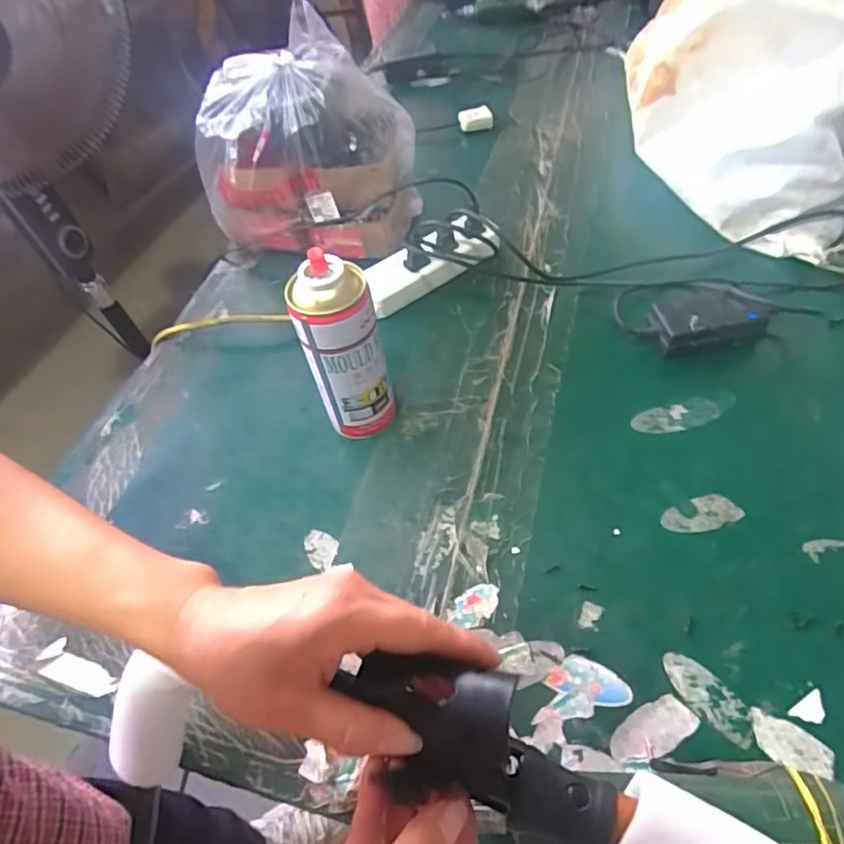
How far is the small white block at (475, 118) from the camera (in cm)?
85.4
